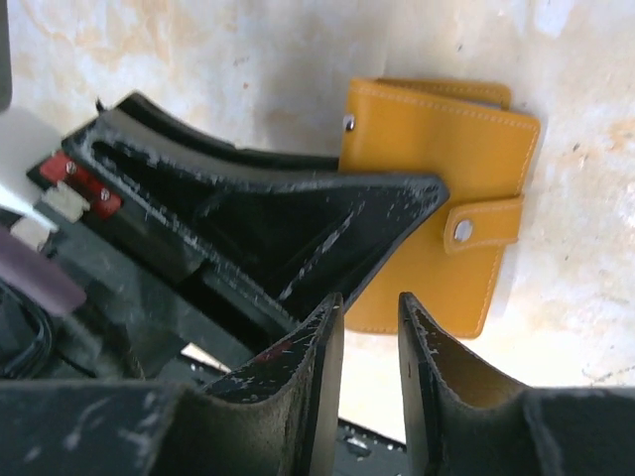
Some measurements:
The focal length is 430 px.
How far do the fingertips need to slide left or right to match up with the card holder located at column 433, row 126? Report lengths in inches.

Roughly 1 inch right.

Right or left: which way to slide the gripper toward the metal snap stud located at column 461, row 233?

The metal snap stud located at column 461, row 233? right.

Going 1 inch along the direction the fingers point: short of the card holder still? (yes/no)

Yes.

